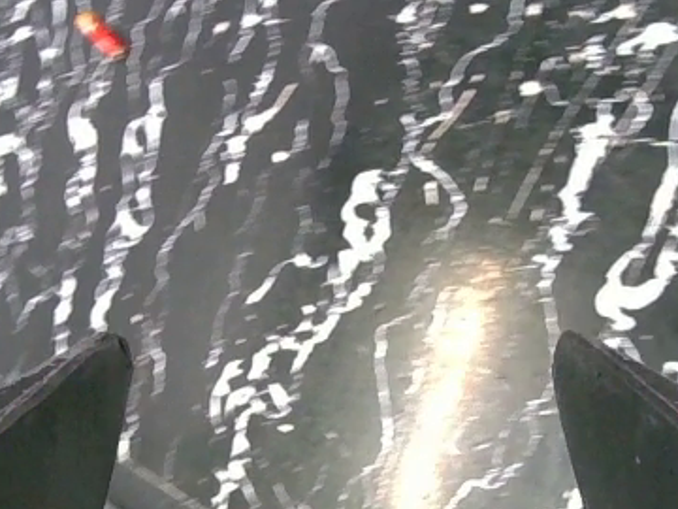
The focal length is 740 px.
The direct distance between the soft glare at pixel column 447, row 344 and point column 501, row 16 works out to 0.153 metres.
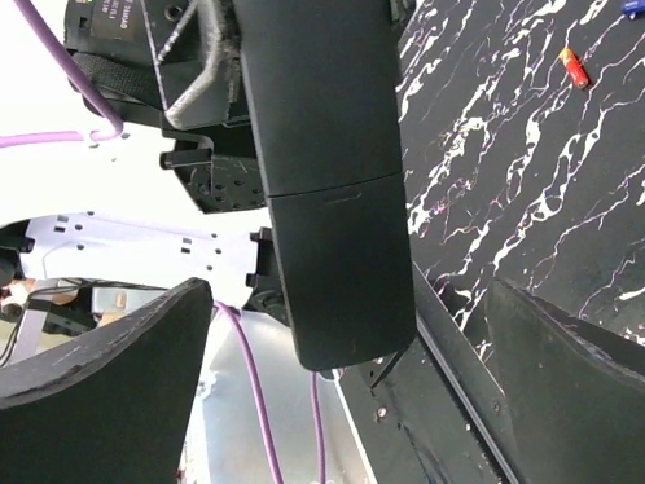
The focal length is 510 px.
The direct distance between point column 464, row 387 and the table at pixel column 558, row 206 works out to 0.174 metres.
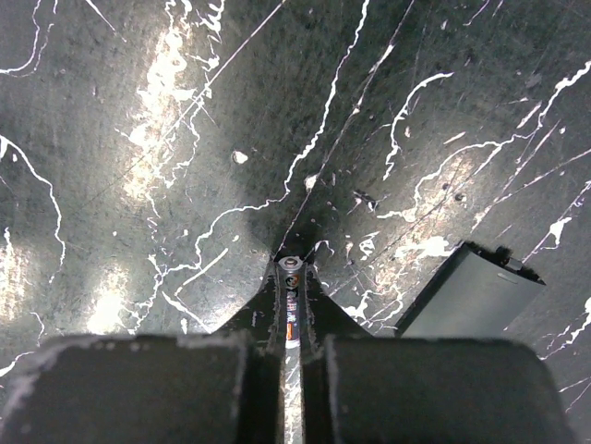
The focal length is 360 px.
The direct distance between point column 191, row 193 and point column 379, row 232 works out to 0.074 metres.
